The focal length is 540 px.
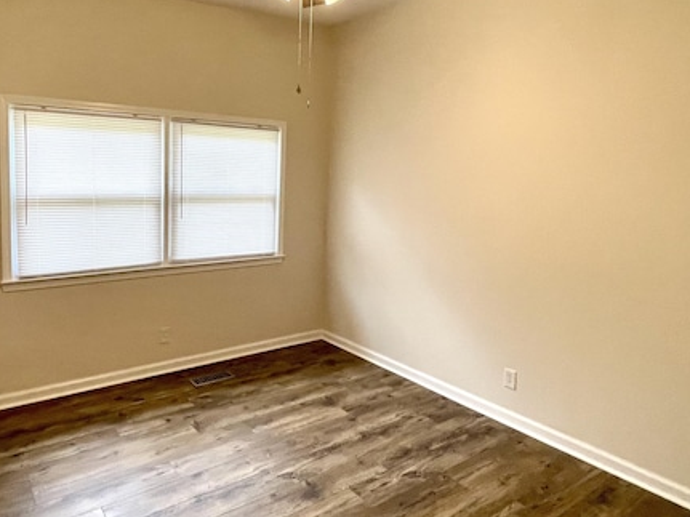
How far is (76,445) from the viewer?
3.02 meters

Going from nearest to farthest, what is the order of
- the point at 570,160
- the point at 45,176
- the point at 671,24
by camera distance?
the point at 671,24 → the point at 570,160 → the point at 45,176

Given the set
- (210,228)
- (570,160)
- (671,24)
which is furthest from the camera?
(210,228)

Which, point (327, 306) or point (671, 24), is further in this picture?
point (327, 306)

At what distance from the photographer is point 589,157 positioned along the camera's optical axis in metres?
2.84

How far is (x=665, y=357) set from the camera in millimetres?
2603

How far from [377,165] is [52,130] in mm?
2242

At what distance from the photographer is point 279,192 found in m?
4.53

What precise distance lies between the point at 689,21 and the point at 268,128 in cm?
294

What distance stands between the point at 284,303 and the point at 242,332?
447mm

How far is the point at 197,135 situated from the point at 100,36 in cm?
88

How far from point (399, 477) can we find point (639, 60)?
2395mm

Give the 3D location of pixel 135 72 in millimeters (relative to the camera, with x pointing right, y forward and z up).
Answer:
(-1416, 3694, 1257)

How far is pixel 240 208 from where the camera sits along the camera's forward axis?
4363 millimetres

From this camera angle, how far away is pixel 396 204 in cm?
409

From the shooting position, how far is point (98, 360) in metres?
3.79

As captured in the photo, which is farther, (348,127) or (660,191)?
(348,127)

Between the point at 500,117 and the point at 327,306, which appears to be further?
the point at 327,306

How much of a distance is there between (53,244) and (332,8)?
2.58 m

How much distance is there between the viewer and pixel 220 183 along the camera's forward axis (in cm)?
423

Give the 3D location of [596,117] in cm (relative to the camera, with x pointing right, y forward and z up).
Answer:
(131, 279, 74)

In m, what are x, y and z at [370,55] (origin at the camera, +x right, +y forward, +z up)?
(0.20, 4.21, 1.58)

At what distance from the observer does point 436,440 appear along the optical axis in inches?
124
